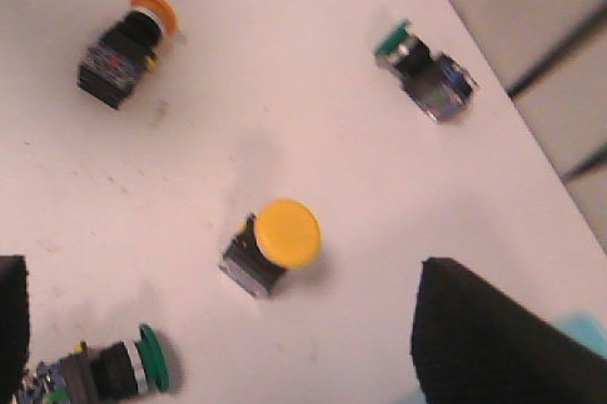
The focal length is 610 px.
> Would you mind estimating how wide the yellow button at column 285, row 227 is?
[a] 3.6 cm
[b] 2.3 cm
a
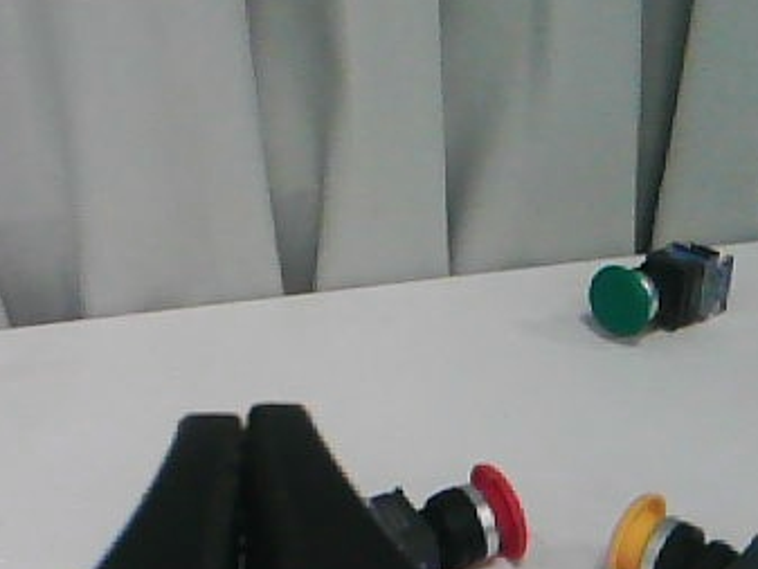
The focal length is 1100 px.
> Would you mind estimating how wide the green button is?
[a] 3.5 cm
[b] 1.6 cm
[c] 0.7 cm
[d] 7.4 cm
a
